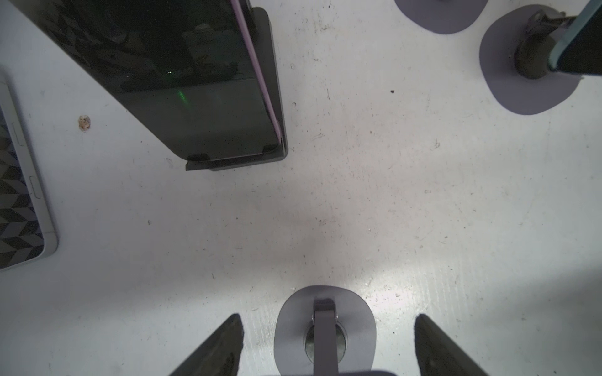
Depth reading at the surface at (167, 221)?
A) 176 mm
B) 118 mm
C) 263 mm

A

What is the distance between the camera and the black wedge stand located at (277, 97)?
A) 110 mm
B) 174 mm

B

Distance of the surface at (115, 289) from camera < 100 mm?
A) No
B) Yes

A

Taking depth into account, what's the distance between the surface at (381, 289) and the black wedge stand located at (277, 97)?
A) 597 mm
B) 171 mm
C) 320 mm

B

